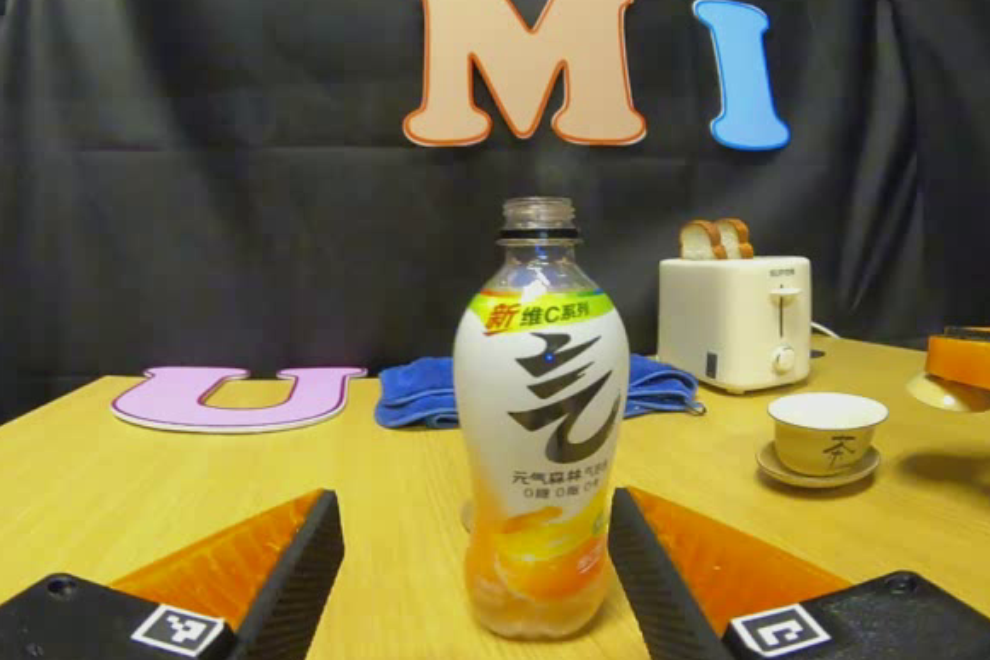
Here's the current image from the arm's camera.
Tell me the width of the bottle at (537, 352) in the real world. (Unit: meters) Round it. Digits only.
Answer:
0.05
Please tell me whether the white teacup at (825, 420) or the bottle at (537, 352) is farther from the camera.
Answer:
white teacup
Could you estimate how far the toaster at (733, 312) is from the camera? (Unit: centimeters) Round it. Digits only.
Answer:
61
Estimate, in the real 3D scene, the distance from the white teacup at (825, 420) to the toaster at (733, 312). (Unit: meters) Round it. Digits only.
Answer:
0.30
